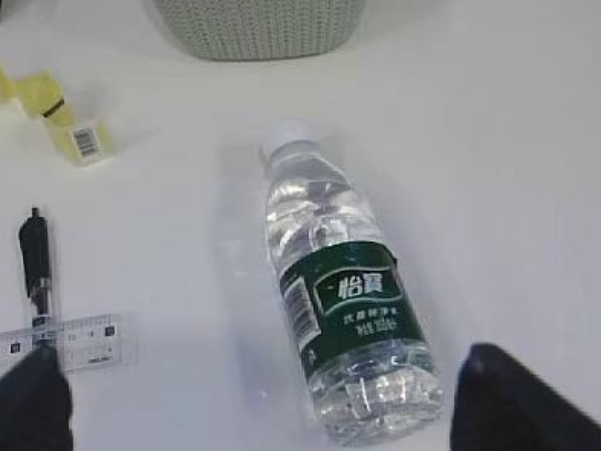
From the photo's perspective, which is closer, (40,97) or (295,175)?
(295,175)

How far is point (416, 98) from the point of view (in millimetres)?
478

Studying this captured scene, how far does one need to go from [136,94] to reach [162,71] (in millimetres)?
25

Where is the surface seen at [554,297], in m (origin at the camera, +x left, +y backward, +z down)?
(-0.134, -0.406, 0.038)

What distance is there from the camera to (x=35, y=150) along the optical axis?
0.473 meters

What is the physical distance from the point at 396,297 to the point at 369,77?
0.188 metres

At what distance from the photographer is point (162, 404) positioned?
38.5 cm

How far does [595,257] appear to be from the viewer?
416 mm

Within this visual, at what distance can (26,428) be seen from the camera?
0.319 feet

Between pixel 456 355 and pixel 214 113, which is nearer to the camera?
pixel 456 355

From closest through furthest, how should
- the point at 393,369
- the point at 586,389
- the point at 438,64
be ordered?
1. the point at 393,369
2. the point at 586,389
3. the point at 438,64

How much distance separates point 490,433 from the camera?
104 mm

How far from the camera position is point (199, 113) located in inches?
18.96

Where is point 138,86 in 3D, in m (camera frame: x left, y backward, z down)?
(0.109, -0.496, -0.093)

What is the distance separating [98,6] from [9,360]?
272 millimetres

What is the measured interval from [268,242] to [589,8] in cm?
28.1

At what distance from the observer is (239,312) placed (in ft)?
1.341

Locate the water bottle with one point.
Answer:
[347, 311]
